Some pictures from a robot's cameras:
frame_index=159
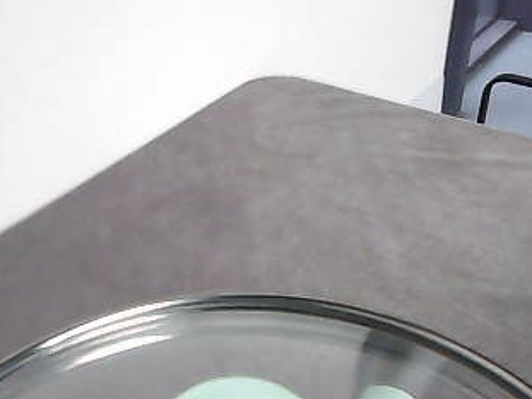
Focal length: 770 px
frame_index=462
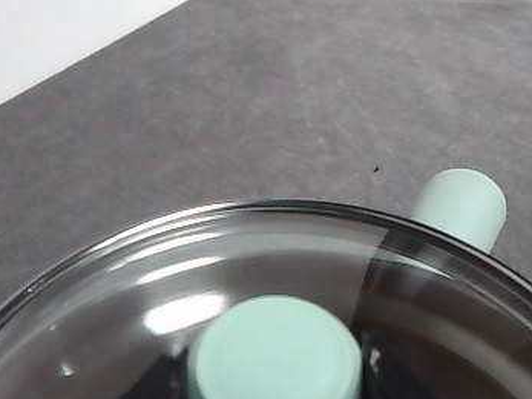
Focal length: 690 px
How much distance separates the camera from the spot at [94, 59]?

It's about 59.6 centimetres away.

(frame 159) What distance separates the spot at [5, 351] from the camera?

I'd say 51.7 centimetres.

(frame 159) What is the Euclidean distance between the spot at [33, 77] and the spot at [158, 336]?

I'd say 47.5 centimetres.

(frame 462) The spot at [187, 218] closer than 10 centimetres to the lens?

nope

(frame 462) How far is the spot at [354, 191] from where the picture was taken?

The spot at [354, 191] sits about 44.6 centimetres away.

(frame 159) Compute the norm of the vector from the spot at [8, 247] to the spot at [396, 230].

approx 31.9 centimetres

